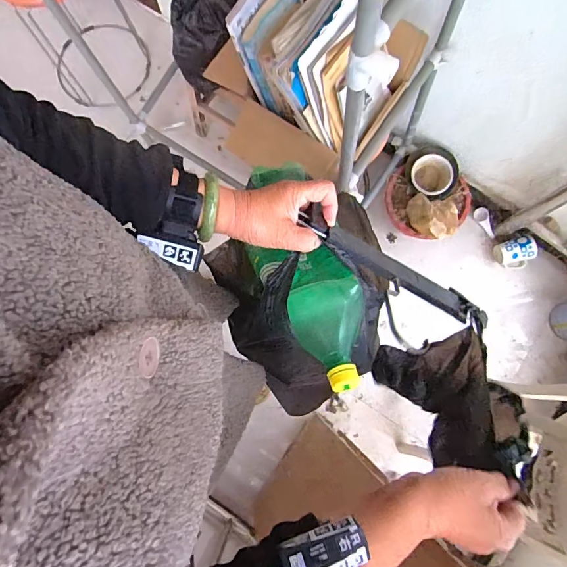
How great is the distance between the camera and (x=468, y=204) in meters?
1.197

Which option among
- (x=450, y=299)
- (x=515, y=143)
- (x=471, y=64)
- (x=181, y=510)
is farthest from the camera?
(x=515, y=143)

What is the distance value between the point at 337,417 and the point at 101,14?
165.6 cm

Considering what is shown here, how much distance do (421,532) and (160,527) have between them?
0.268 metres

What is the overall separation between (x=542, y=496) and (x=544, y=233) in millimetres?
864

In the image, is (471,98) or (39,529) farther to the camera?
(471,98)

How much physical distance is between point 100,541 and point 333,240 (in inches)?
13.68

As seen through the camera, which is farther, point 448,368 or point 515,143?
point 515,143

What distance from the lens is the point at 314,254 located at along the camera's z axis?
18.64 inches

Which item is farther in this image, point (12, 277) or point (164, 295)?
point (164, 295)

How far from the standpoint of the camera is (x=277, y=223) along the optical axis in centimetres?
42.3

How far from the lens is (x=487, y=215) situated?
133.0 cm

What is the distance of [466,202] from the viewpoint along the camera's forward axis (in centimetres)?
119.4

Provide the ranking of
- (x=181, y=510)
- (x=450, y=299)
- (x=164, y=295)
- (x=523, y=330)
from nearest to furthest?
(x=181, y=510) < (x=164, y=295) < (x=450, y=299) < (x=523, y=330)

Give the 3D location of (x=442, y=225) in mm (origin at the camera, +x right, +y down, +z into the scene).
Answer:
(440, -161, 1103)

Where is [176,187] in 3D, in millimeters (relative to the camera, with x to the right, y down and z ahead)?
(-105, -94, 391)

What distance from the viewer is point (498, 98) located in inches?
39.75

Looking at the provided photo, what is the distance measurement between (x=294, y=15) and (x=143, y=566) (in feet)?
2.714

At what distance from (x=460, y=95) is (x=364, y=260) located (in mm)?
829

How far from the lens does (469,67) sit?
3.133 ft

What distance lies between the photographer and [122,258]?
24.5 cm

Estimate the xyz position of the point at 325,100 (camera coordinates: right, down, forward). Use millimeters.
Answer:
(81, -353, 770)

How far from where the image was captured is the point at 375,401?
1.278 m
